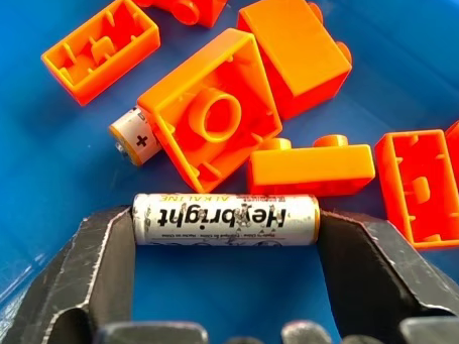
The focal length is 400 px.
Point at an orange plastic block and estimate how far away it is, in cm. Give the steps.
Location: (99, 51)
Edge pixels: (60, 82), (147, 15)
Span in the image = sqrt((147 - 60)**2 + (82 - 15)**2) = 110 px
True span ~ 3.3 cm
Depth = focal length * true span / span in the image = 400 * 3.3 / 110 = 12.0 cm
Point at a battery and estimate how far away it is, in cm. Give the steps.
Location: (209, 220)
Edge pixels: (133, 219), (319, 219)
Span in the image = 319 - 133 = 186 px
True span ~ 4.8 cm
Depth = focal length * true span / span in the image = 400 * 4.8 / 186 = 10.3 cm
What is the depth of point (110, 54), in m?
0.122
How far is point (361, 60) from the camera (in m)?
0.132
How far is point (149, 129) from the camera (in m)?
0.115
